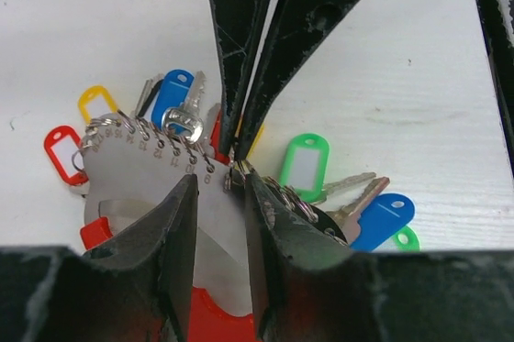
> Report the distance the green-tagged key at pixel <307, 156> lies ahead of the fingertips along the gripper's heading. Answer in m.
0.040 meters forward.
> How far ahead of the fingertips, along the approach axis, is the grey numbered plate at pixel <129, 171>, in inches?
The grey numbered plate at pixel <129, 171>: 0.8 inches.
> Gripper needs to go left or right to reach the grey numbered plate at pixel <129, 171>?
My answer: left.
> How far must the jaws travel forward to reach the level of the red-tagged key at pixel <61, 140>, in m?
0.067 meters from the fingertips.
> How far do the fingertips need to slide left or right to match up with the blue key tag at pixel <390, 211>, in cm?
For the blue key tag at pixel <390, 211>: 8.5 centimeters to the right.
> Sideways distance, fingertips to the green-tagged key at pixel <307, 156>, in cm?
Roughly 4.9 centimeters to the right for the green-tagged key at pixel <307, 156>.
